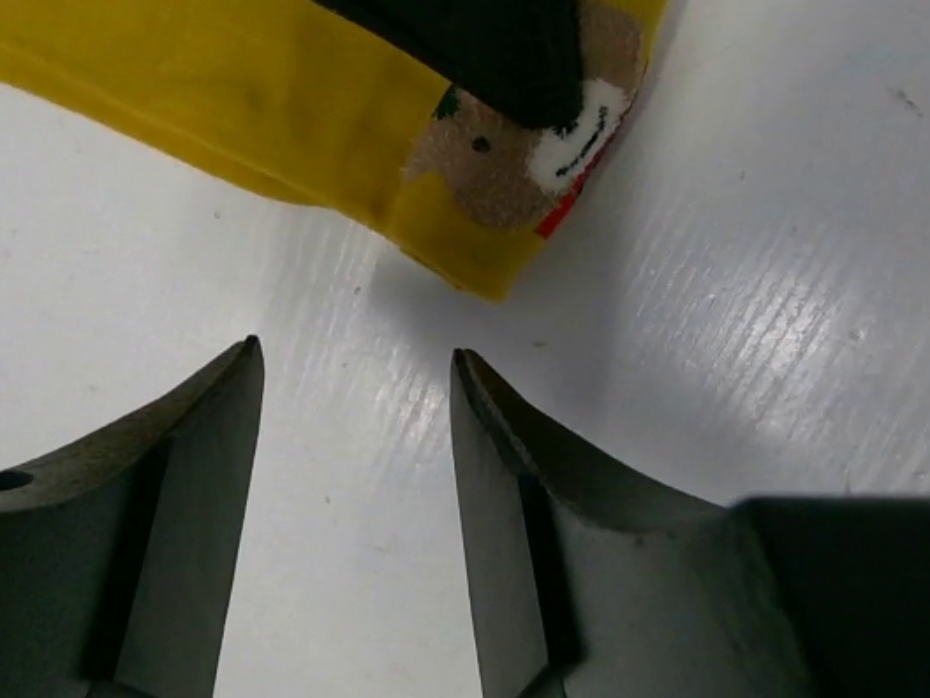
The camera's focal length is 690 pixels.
the sock located at (x=168, y=44) left-right offset:
Left by 5.3 centimetres
gripper advance to level with the sock located at (x=168, y=44):
8.4 centimetres
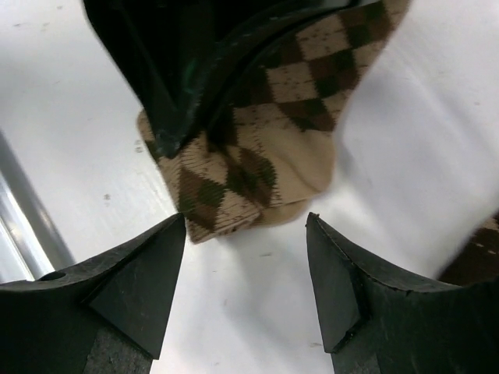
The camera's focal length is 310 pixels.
the brown argyle knitted sock located at (x=255, y=178) left-right offset:
Right by 0.5 centimetres
gripper advance to level with the brown argyle knitted sock located at (x=255, y=178):
2.9 centimetres
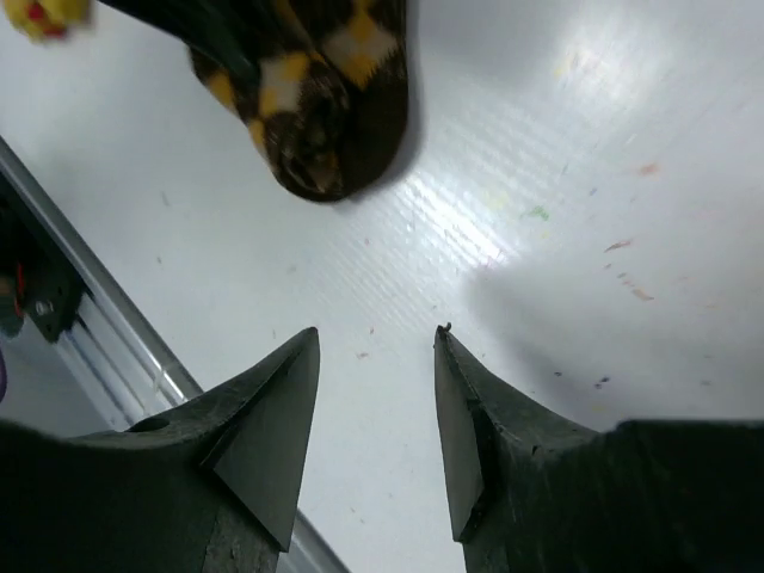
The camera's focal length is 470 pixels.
the brown argyle sock left-right offset:
Left by 2.2 centimetres
gripper advance to level with the brown argyle sock:
8.8 centimetres
